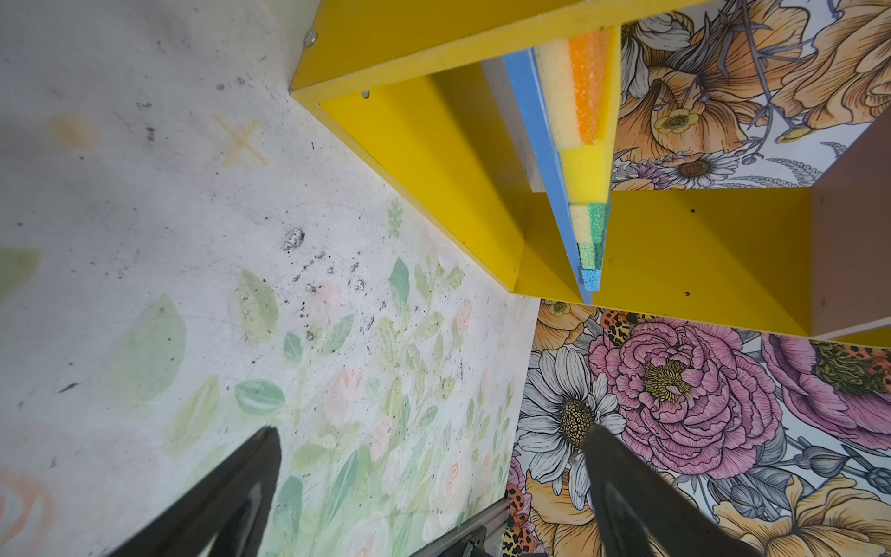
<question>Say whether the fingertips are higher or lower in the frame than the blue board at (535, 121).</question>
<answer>Lower.</answer>
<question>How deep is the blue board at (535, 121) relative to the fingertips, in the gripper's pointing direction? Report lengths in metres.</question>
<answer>Approx. 0.116 m.</answer>
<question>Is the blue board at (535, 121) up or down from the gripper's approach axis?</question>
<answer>Up.</answer>
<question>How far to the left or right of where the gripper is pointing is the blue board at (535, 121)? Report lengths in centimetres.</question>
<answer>Right 5.5 cm.</answer>
